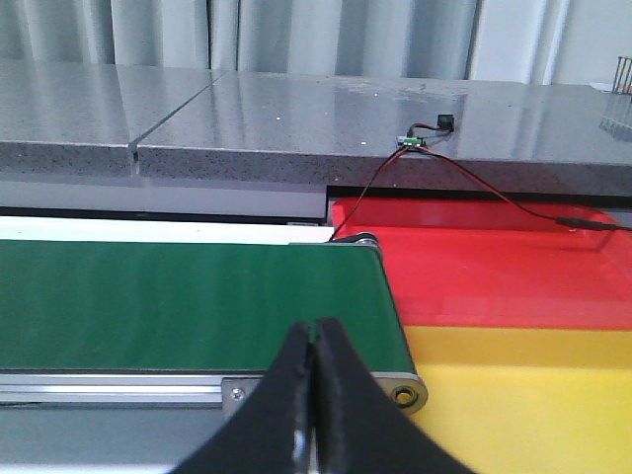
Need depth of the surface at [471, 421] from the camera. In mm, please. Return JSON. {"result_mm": 328}
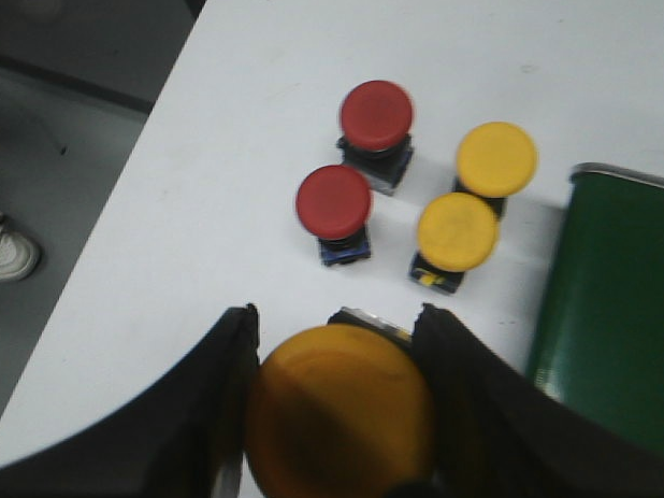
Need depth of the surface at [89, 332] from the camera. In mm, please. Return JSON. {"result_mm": 333}
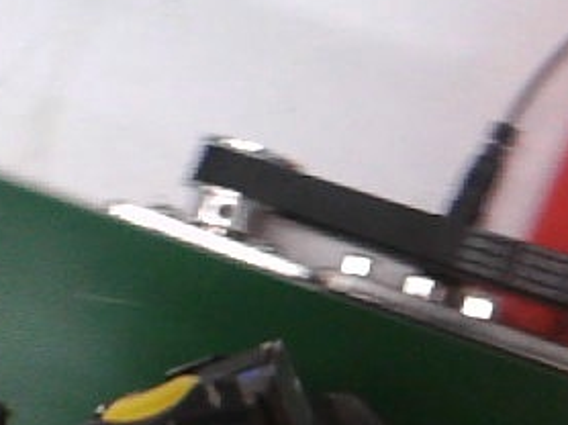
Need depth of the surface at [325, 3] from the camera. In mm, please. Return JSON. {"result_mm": 294}
